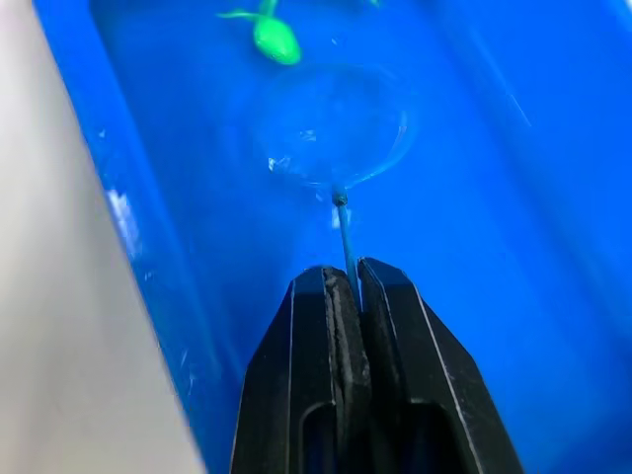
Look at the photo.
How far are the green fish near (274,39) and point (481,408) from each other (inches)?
Looks like 5.9 in.
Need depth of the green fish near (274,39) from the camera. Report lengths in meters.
The green fish near (274,39) sits about 0.154 m away.
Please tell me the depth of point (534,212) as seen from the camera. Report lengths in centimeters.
Looks like 17.0 cm.
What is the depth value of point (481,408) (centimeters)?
Roughly 5.7 cm.
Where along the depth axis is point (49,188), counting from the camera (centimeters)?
Close to 14.7 cm.
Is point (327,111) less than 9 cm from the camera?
no
